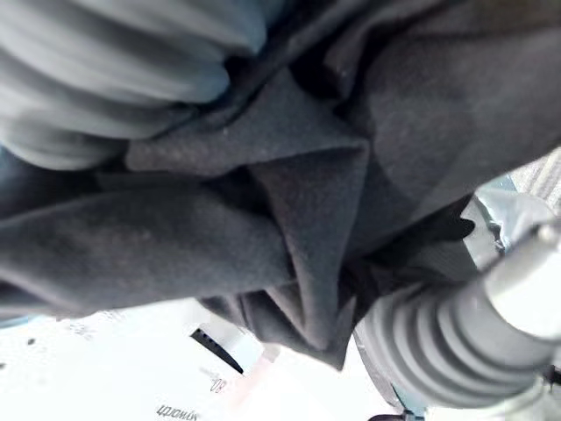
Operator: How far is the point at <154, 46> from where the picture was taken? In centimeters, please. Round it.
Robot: approx. 7 centimeters
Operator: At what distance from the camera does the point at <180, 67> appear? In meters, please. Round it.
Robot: approx. 0.07 meters
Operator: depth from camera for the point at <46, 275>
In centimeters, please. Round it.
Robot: approx. 8 centimeters
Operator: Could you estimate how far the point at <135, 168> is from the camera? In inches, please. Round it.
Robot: approx. 3 inches
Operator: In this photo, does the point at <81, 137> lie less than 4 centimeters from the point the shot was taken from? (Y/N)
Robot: N
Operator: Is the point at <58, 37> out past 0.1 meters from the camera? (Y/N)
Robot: N
